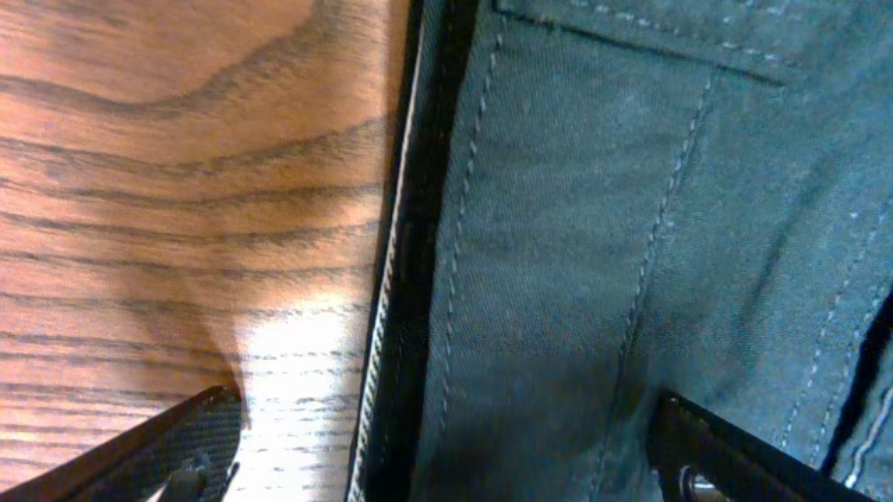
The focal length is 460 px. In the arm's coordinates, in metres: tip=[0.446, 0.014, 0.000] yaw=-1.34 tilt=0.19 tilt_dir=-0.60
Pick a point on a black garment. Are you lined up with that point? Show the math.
Black garment: at (649, 137)
Spot straight below the gripper: (441, 398)
Error right in the image ≈ 0.042 m
Error up in the image ≈ 0.056 m
Image right, in the arm's axes = (cos(yaw), sin(yaw)) = (cos(-1.34), sin(-1.34)) = (0.229, -0.973)
Image up, in the arm's axes = (-sin(yaw), cos(yaw)) = (0.973, 0.229)
Move = error right · image right + error up · image up = 0.042 · (0.229, -0.973) + 0.056 · (0.973, 0.229) = (0.064, -0.028) m
Target = tip + move = (0.446, 0.014) + (0.064, -0.028) = (0.510, -0.014) m
Distance to move = √(0.064² + (-0.028)²) = 0.070 m
Lined up (within 0.02 m)? 0.070 ≥ 0.02, so no
